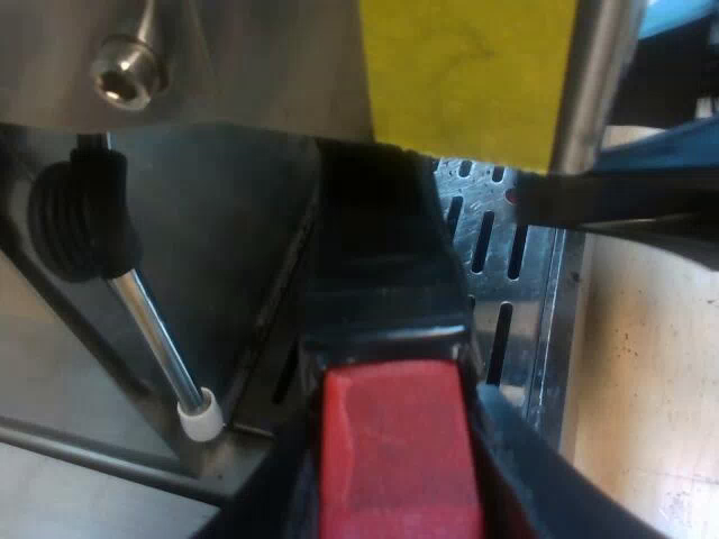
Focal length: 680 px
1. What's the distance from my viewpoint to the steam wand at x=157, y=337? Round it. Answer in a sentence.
The steam wand at x=157, y=337 has a depth from the camera of 20cm.
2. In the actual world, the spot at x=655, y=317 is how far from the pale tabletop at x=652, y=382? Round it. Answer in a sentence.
In the real scene, the spot at x=655, y=317 and the pale tabletop at x=652, y=382 are separated by 4cm, point to point.
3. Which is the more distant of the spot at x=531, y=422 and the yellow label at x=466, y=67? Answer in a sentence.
As for the spot at x=531, y=422 and the yellow label at x=466, y=67, the farther away is the spot at x=531, y=422.
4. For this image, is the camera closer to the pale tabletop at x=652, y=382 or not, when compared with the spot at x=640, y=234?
Nope.
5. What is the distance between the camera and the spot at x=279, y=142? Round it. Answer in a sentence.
Measured from the camera, the spot at x=279, y=142 is 29cm away.
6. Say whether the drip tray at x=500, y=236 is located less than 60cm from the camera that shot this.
Yep.
